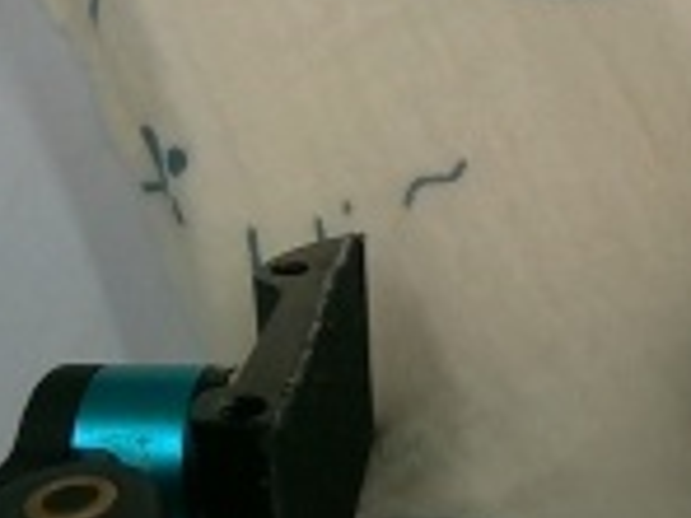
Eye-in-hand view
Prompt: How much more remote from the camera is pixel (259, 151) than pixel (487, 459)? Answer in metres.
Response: 0.025 m

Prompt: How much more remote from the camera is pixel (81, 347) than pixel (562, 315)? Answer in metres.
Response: 0.026 m

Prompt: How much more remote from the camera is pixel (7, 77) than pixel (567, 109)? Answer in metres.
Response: 0.030 m

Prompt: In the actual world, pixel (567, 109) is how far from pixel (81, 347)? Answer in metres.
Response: 0.063 m

